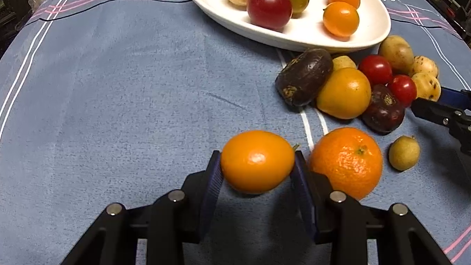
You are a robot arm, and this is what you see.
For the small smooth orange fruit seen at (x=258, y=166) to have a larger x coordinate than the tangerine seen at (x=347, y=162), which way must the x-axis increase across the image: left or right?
Left
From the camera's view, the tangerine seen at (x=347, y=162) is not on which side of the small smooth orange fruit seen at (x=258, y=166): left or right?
Left
